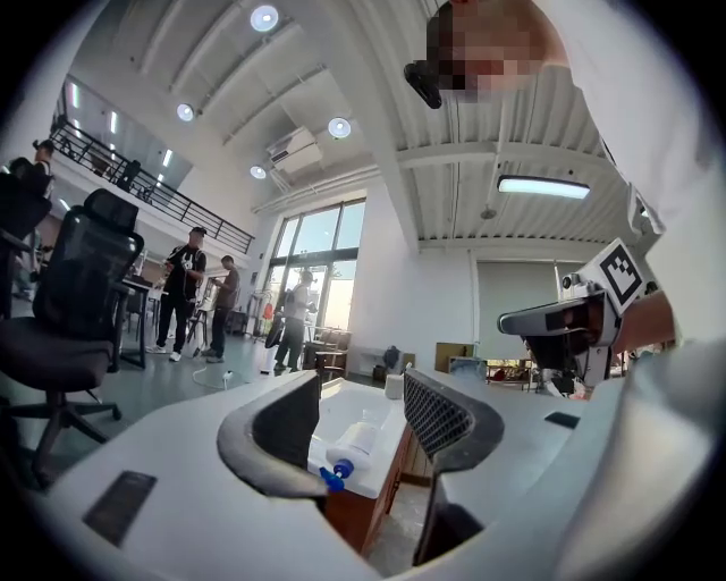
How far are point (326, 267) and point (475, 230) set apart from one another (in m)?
3.612

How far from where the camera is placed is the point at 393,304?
3.353m

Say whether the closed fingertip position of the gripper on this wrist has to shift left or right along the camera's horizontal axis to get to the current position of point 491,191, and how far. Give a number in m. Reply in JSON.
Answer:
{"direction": "right", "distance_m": 1.561}

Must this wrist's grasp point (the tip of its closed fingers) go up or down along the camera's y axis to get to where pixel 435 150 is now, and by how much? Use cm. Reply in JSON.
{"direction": "up", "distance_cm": 150.2}

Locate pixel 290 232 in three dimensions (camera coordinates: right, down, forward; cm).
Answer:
(-255.1, -205.7, 572.9)

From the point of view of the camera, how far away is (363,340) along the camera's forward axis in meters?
3.347

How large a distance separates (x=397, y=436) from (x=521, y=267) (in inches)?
157.08

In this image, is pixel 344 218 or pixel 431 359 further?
pixel 344 218

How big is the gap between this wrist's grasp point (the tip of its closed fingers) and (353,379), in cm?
290.5

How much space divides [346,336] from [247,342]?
9.731 feet

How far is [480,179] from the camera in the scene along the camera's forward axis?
69.63 inches

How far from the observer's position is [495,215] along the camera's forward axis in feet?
5.905

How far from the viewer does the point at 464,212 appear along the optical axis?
2444mm

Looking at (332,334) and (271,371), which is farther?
(332,334)

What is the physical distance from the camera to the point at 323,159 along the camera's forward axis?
15.858 feet

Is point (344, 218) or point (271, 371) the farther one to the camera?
point (344, 218)

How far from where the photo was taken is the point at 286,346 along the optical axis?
2416 mm

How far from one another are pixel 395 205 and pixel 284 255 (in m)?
4.423

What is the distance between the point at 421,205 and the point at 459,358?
2433 millimetres

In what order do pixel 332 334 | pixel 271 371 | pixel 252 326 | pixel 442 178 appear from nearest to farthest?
pixel 442 178 → pixel 271 371 → pixel 332 334 → pixel 252 326

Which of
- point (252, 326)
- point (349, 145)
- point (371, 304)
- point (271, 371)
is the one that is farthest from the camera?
point (252, 326)

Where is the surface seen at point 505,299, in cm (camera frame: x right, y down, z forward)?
(273.4, 18.2, 274.4)

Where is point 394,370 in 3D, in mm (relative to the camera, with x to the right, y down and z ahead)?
(540, 1381, 2747)

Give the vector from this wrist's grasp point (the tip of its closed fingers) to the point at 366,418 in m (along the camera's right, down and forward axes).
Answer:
(0.009, 0.434, 0.453)

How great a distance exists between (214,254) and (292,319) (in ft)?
14.696

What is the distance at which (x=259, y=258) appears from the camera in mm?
5397

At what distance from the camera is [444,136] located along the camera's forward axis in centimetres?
134.5
